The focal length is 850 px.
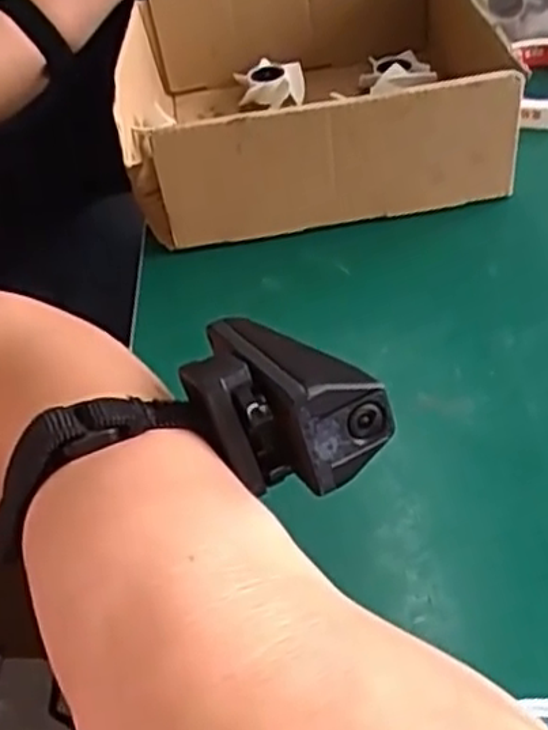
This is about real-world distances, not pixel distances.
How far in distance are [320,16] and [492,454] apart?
358 mm

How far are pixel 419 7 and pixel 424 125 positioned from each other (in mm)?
204

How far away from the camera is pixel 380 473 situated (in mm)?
324

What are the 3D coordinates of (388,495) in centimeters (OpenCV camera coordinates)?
(4.3, 4.9, 31.6)

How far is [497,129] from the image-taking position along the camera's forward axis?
0.413 m

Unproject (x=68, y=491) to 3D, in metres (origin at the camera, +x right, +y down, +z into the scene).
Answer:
(-0.049, 0.031, 0.207)

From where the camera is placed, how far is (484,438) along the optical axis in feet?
1.097

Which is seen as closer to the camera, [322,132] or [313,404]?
[313,404]

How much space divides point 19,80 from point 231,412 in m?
0.512

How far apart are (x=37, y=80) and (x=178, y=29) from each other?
0.171m

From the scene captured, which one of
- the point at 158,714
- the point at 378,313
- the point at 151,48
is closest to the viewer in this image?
the point at 158,714

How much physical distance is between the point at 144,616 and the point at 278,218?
0.307 meters

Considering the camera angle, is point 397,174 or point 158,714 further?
point 397,174

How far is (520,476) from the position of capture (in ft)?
1.041

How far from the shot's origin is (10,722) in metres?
1.024

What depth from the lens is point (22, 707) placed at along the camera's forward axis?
3.426 ft

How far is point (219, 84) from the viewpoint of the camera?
0.580 m

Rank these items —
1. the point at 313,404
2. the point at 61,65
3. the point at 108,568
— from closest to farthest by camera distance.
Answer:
the point at 108,568, the point at 313,404, the point at 61,65

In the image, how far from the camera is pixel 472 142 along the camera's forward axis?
415mm

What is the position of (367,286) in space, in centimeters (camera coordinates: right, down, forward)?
(4.6, -3.8, 41.1)

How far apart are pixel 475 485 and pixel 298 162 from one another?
187 millimetres

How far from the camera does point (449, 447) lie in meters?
0.333

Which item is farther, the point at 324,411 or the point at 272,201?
the point at 272,201
